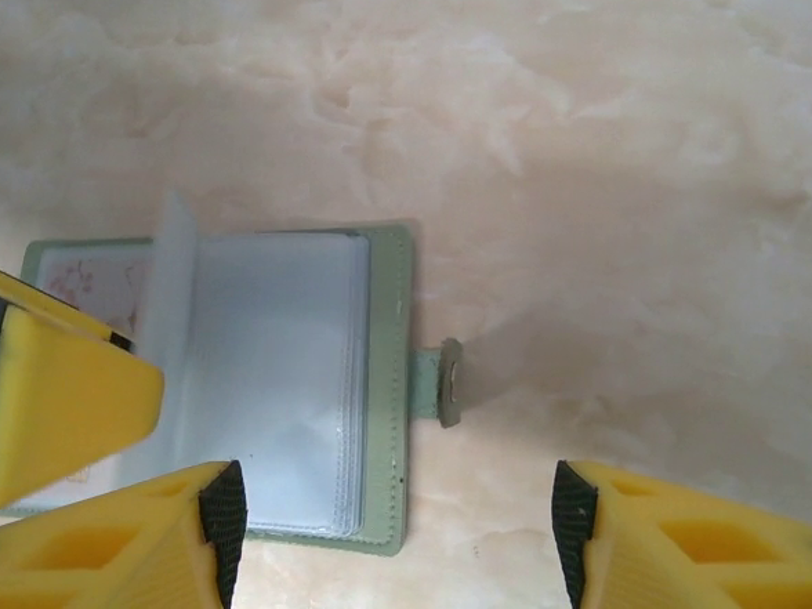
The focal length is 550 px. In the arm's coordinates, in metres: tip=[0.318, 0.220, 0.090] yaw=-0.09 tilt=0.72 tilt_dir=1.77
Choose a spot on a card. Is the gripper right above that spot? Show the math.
Card: pixel (86, 285)
Spot straight below the gripper: (460, 455)
Offset right in the picture ≈ -0.140 m
Offset up in the picture ≈ 0.060 m
Picture right, in the arm's axes = (cos(yaw), sin(yaw)) = (cos(-0.09), sin(-0.09)) = (0.996, -0.090)
Picture up, in the arm's axes = (-sin(yaw), cos(yaw)) = (0.090, 0.996)
Move = offset right × picture right + offset up × picture up = -0.140 × (0.996, -0.090) + 0.060 × (0.090, 0.996) = (-0.134, 0.072) m
New position = tip + move = (0.318, 0.220) + (-0.134, 0.072) = (0.184, 0.292) m
Length of the move = √((-0.134)² + 0.072²) = 0.152 m
Lined up (within 0.02 m)? 0.152 ≥ 0.02, so no
